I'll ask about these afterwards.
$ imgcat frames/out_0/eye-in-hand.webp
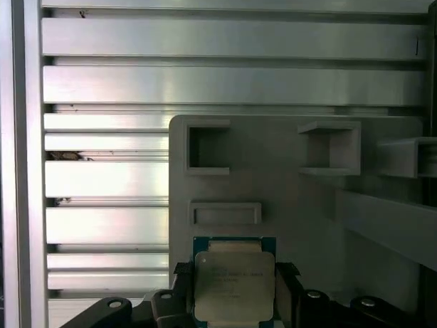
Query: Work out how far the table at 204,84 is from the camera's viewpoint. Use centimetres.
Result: Roughly 23.8 centimeters from the viewpoint.
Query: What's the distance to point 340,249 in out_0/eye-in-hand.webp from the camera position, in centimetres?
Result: Close to 24.0 centimeters.
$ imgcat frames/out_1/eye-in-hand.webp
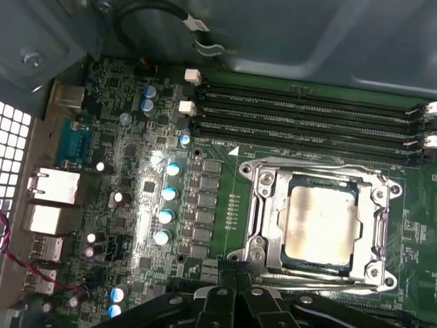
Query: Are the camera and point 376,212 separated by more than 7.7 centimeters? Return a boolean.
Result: true
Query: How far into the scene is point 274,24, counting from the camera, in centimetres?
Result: Looks like 14.2 centimeters.
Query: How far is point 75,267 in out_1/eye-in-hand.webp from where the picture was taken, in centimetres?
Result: 16.8 centimeters.
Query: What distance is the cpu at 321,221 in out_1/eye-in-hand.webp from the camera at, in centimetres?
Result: About 16.7 centimeters from the camera.
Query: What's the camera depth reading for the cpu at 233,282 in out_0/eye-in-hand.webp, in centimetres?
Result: Depth: 14.4 centimeters.
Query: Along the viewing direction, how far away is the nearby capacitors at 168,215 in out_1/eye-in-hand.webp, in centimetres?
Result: 16.8 centimeters or so.
